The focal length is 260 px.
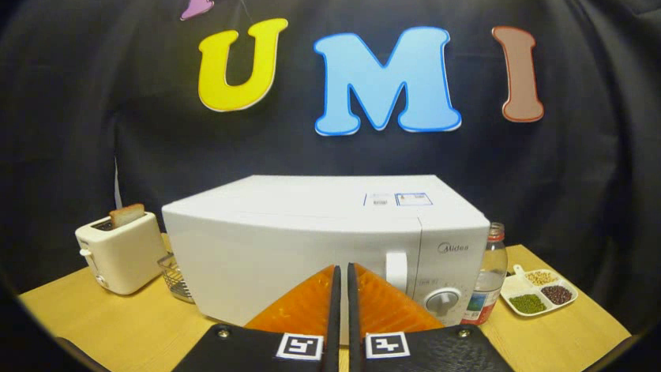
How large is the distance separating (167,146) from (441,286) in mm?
836

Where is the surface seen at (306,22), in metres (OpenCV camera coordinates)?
(-0.073, -0.500, 0.564)

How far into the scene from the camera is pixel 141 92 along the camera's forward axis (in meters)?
0.692

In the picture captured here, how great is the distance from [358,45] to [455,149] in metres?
0.375

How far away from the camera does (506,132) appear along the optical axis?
511 mm

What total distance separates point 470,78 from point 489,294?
0.528 meters

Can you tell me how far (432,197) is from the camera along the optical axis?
0.319 m

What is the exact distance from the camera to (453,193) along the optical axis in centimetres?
32.6

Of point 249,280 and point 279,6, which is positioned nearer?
point 249,280

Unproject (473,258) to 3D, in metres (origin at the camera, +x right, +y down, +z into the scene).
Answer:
(0.138, 0.086, 0.219)

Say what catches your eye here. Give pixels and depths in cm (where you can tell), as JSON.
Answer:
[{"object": "toaster", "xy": [122, 252]}, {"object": "bottle", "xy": [491, 272], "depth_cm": 25.5}, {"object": "dial", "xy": [441, 302], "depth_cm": 23.4}, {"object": "white microwave", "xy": [309, 240], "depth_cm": 24.4}]

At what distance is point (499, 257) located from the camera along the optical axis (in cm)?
25.4

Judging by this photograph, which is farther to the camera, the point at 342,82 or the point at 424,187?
the point at 342,82

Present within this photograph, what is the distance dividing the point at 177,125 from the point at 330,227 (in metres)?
0.706

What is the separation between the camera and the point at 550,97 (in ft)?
1.497

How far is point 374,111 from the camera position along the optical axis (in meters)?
0.565

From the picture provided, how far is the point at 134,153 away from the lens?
73.1cm

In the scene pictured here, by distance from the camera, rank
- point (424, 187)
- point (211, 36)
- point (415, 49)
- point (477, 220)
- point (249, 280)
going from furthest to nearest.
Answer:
point (211, 36), point (415, 49), point (424, 187), point (249, 280), point (477, 220)
